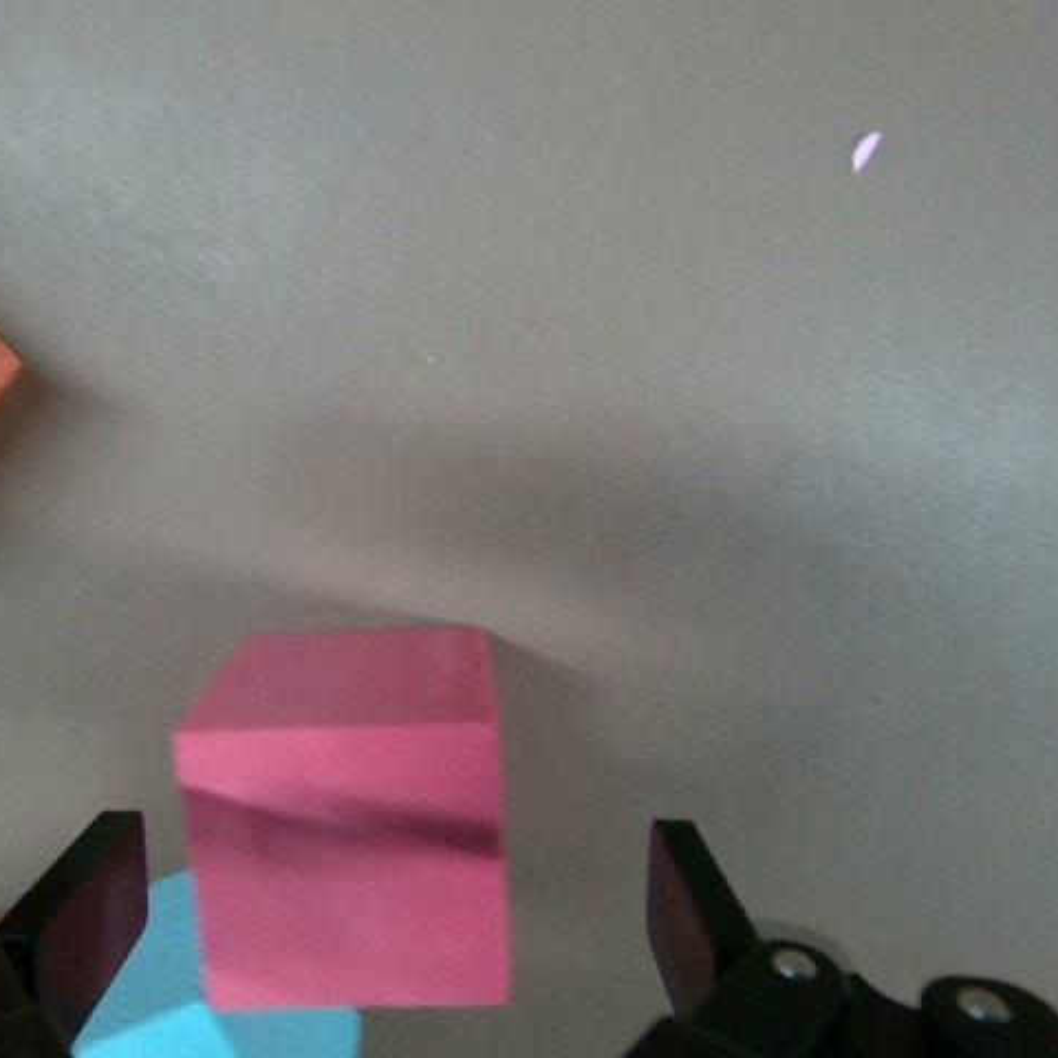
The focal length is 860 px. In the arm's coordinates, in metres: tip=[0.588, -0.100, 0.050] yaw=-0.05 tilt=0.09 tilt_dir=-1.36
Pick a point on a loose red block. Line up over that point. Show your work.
Loose red block: pixel (340, 748)
Going straight down, the gripper lands at: (398, 861)
Error right in the image ~ -0.010 m
Error up in the image ~ 0.026 m
Image right, in the arm's axes = (cos(yaw), sin(yaw)) = (cos(-0.05), sin(-0.05)) = (0.999, -0.050)
Image up, in the arm's axes = (-sin(yaw), cos(yaw)) = (0.050, 0.999)
Move = error right * image right + error up * image up = -0.010 * (0.999, -0.050) + 0.026 * (0.050, 0.999) = (-0.009, 0.026) m
Target = tip + move = (0.588, -0.100) + (-0.009, 0.026) = (0.579, -0.074) m
Distance to move = sqrt((-0.009)**2 + 0.026**2) = 0.028 m
Lined up to begin with (within 0.02 m)? 0.028 >= 0.02, so no
